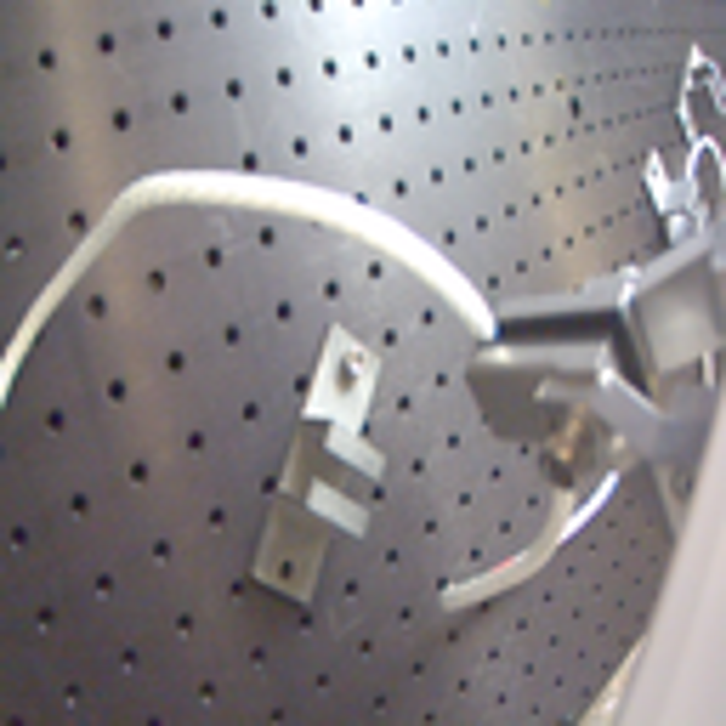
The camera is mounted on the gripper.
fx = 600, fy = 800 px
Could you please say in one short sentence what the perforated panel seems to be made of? The perforated panel seems to be made of metal.
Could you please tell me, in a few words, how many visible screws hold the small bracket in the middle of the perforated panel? Just one screw
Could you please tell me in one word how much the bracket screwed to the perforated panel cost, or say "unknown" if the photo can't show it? Unknown
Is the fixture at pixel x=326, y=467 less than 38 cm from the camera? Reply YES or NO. YES.
